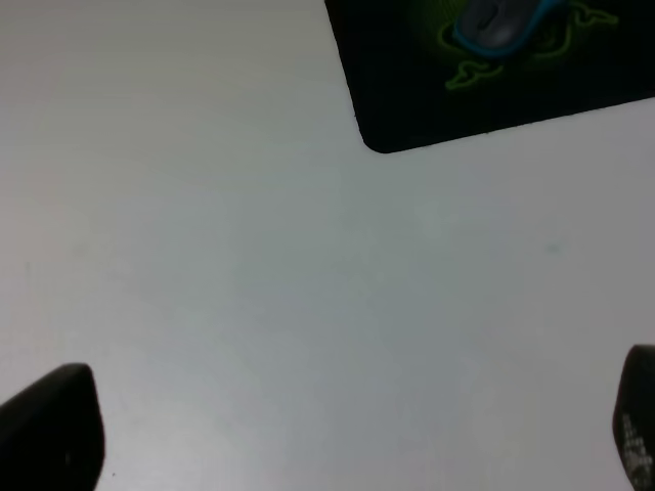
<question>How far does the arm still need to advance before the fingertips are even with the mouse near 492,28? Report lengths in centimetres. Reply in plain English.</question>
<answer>In the gripper's forward direction, the gap from the tips to the mouse near 492,28 measures 40.2 cm.</answer>
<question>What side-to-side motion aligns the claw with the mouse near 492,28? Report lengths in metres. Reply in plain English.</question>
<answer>The left-right offset of the mouse near 492,28 with respect to the end effector is 0.120 m right.</answer>
